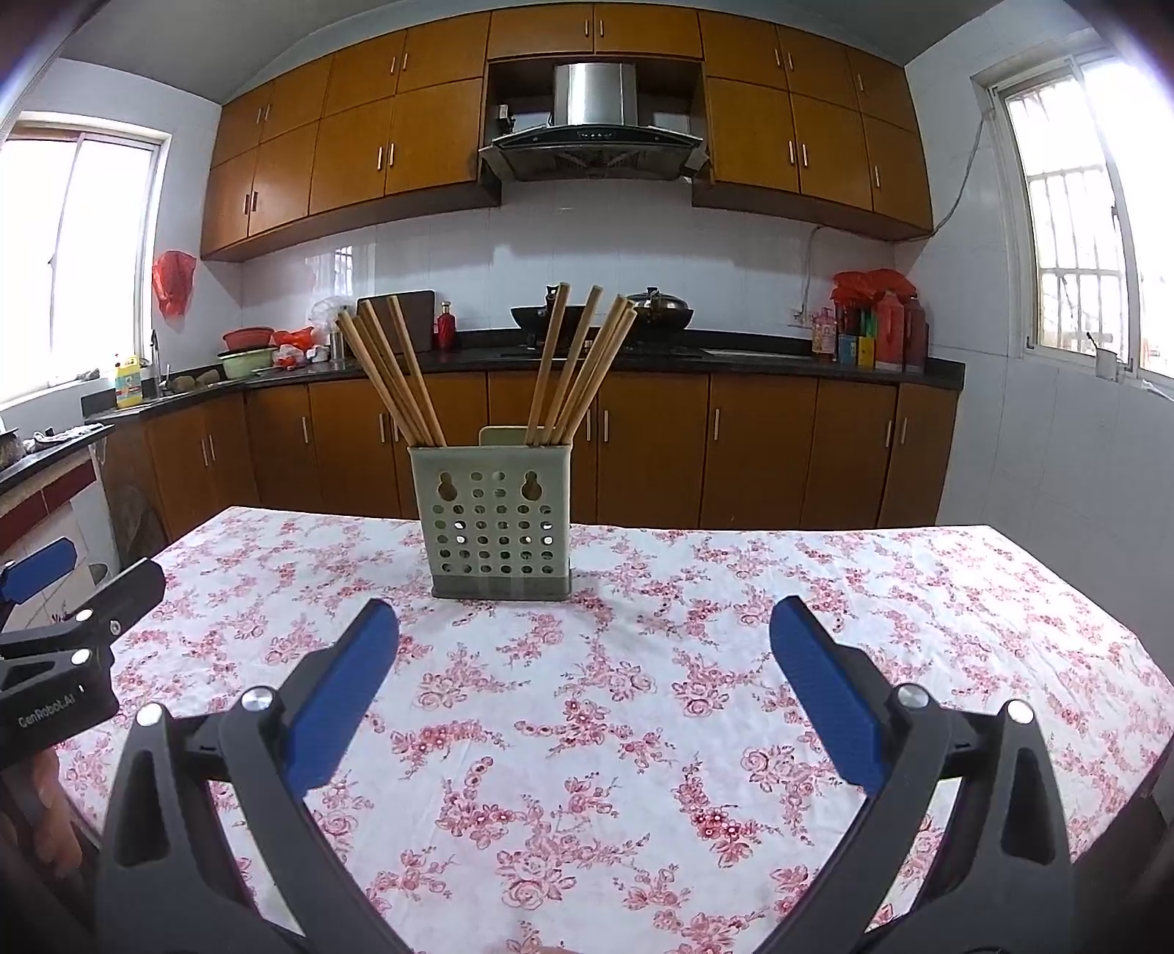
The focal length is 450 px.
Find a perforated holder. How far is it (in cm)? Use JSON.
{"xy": [495, 501], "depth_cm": 35.9}
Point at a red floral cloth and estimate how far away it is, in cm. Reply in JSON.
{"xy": [605, 770], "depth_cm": 22.0}
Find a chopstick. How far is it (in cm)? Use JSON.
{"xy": [548, 435], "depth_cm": 34.2}
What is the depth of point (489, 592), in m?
0.39
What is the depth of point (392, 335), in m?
1.91
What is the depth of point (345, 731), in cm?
7.6
